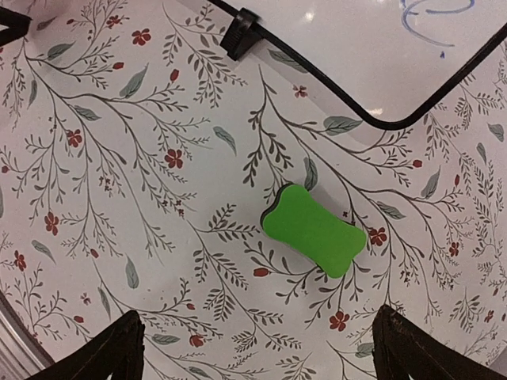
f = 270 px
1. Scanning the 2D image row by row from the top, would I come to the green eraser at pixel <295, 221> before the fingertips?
yes
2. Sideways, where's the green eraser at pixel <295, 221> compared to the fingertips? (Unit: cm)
right: 2.4
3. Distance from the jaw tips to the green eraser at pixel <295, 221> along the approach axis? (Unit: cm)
8.2
